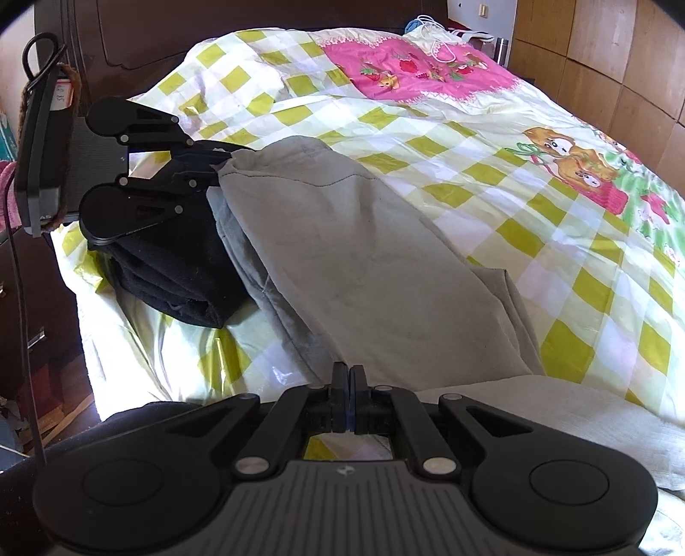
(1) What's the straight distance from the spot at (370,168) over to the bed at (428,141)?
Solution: Measured in 3D, the distance from the spot at (370,168) to the bed at (428,141) is 162 mm.
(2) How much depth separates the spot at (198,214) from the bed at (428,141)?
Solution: Seen from the camera, the bed at (428,141) lies further off than the spot at (198,214) by about 227 mm.
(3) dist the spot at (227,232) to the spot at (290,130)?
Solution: The Euclidean distance from the spot at (227,232) to the spot at (290,130) measures 324 mm.
